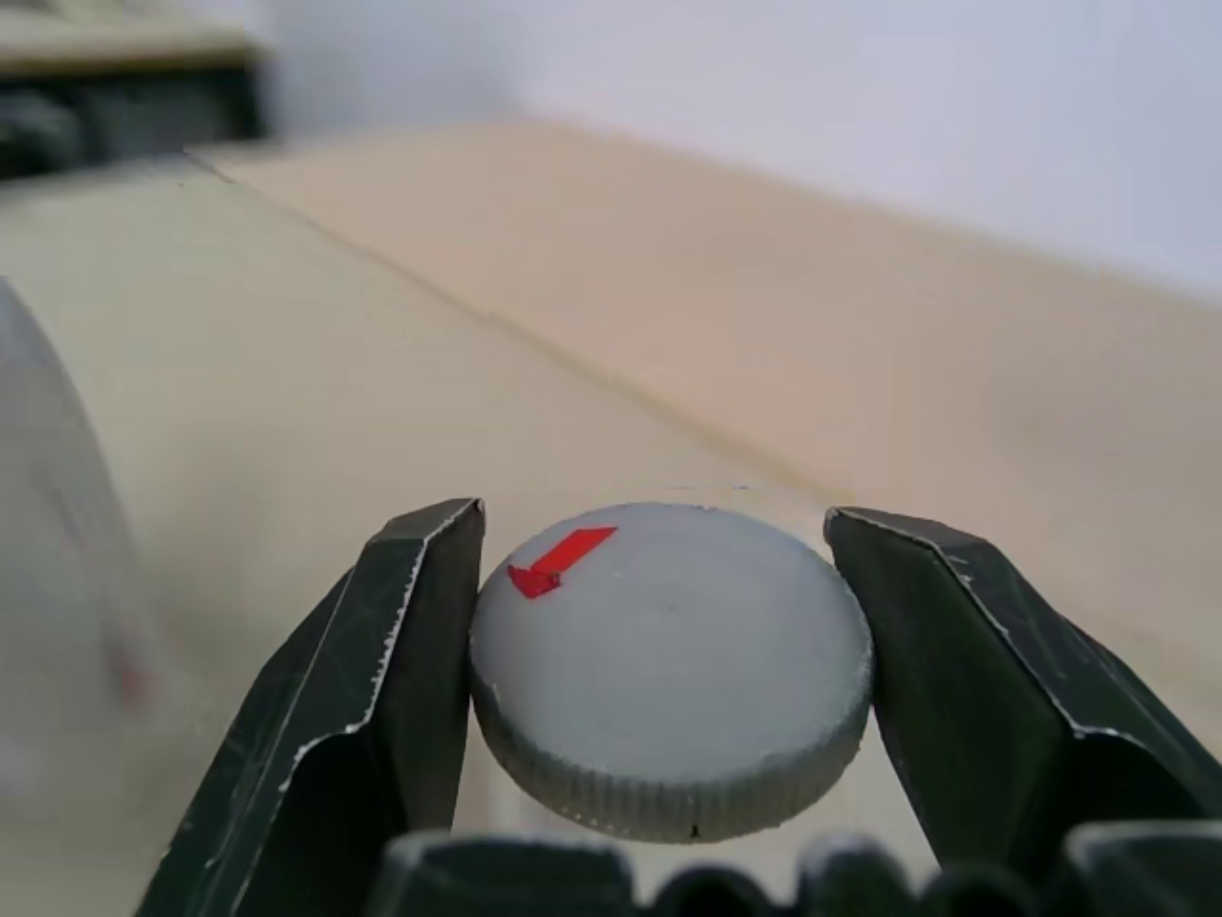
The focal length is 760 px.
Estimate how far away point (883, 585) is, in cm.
8.6
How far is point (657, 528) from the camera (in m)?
0.10
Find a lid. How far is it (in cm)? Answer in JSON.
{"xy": [669, 661], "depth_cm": 8.0}
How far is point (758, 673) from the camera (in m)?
0.08
